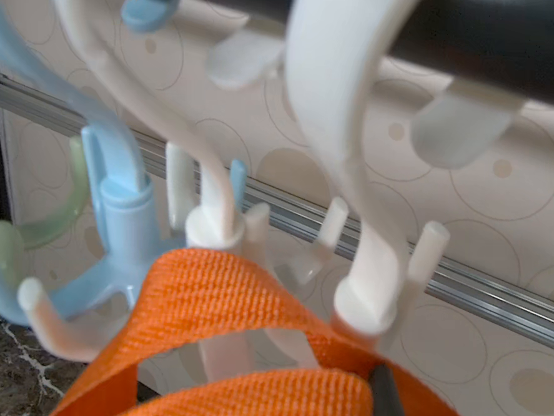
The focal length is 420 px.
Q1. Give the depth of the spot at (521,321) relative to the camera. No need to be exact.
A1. 0.40 metres

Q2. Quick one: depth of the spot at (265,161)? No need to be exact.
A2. 0.53 metres

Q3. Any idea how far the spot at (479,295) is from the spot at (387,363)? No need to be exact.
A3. 0.37 metres

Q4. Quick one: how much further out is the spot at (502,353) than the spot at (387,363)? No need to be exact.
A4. 0.36 metres

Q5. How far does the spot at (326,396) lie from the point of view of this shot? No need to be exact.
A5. 0.07 metres

